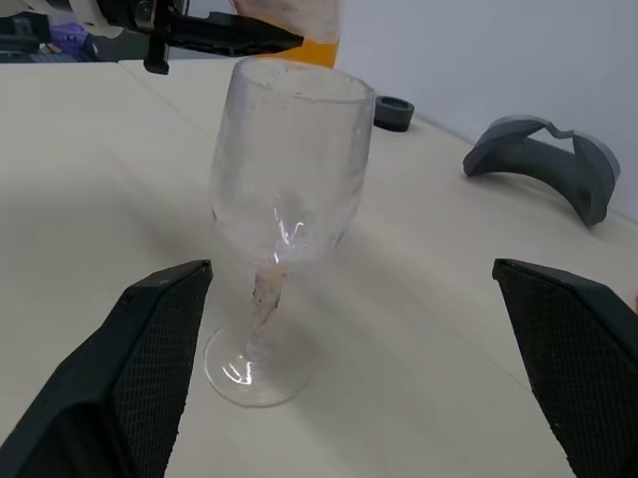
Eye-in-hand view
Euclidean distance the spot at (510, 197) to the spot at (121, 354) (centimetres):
54.7
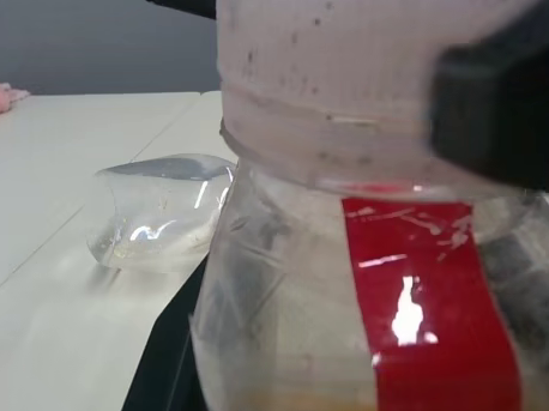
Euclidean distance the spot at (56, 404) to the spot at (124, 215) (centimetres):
10.1
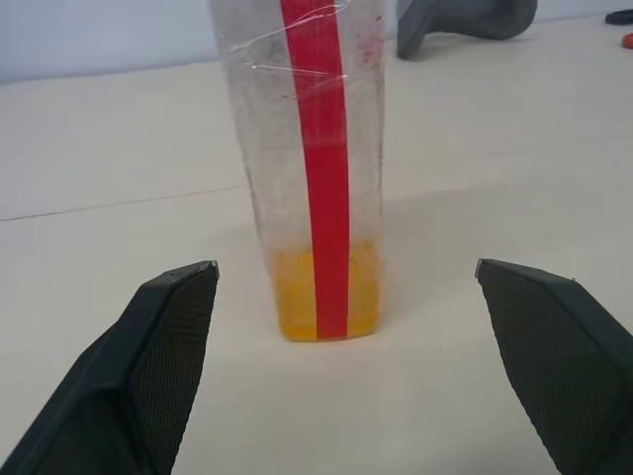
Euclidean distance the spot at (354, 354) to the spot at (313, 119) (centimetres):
9.2
